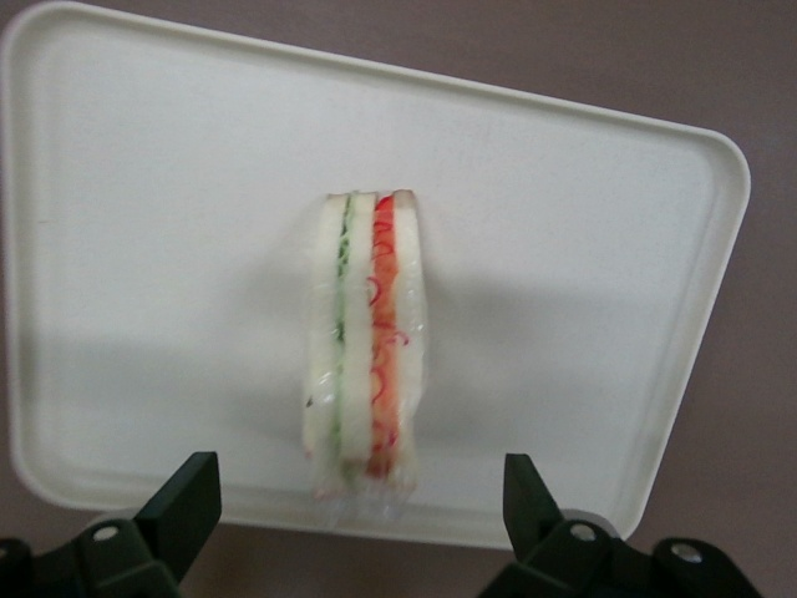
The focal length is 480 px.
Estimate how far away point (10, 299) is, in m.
0.255
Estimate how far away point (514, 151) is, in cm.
25.5
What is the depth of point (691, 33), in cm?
24.7
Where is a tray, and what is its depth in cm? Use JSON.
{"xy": [150, 249], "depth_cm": 25.5}
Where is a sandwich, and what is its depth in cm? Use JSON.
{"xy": [369, 349], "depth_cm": 20.4}
